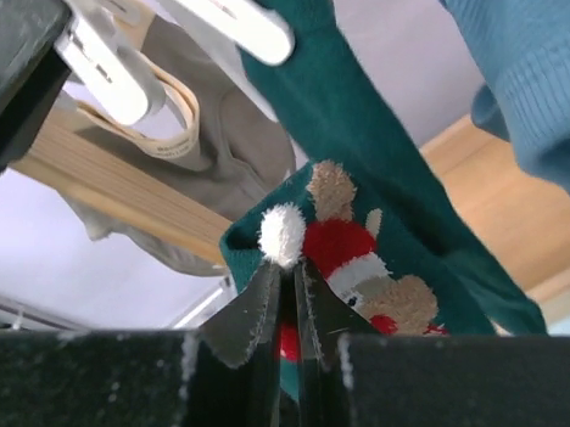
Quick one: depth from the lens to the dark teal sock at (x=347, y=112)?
approx. 138 mm
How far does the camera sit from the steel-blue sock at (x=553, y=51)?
approx. 106 mm
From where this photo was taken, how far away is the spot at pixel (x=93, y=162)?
approx. 312 mm
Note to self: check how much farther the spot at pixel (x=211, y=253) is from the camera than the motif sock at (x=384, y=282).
approx. 241 mm
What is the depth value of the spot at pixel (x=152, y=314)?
approx. 759 mm
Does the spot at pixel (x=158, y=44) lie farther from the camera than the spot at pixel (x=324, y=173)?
yes
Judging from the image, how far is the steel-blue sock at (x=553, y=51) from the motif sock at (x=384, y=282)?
approx. 79 mm
